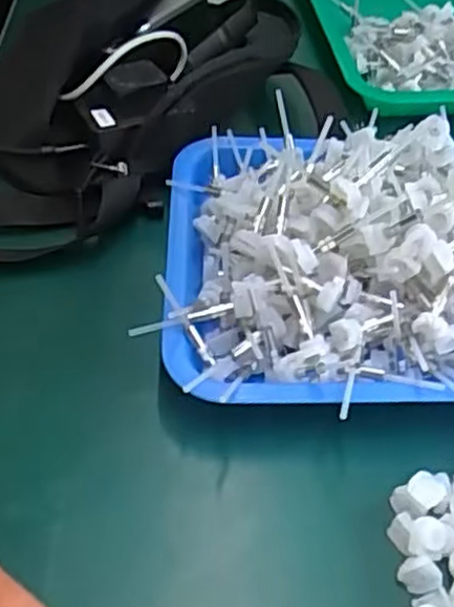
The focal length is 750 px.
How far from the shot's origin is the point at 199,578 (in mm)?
355

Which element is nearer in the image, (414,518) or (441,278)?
(414,518)

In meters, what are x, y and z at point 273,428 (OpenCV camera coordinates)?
(0.026, 0.068, 0.411)

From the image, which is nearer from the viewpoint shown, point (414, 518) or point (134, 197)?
point (414, 518)

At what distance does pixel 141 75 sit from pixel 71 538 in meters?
0.333

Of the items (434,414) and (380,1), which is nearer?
(434,414)

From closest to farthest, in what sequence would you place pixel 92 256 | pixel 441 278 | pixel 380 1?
1. pixel 441 278
2. pixel 92 256
3. pixel 380 1

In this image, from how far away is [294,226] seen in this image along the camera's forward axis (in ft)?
1.350

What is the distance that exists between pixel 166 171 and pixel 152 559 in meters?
0.262

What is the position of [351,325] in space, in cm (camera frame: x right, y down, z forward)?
(6.6, 1.1, 39.2)

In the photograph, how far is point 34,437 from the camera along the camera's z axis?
15.74 inches

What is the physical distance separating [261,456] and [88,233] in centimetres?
19.2

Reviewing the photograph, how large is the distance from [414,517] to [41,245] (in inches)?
11.30

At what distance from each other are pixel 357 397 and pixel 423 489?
56mm

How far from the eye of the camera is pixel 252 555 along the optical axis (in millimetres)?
363

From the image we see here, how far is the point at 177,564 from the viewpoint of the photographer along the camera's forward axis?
0.360 m

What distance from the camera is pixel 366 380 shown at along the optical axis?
0.390 metres

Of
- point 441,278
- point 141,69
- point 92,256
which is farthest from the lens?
point 141,69

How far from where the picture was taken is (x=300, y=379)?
393mm

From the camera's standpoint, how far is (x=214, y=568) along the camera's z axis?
359mm

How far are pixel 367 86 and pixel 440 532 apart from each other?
0.378 meters

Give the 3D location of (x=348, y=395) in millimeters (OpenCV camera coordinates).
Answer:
(62, 46, 378)

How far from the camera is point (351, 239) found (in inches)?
15.58
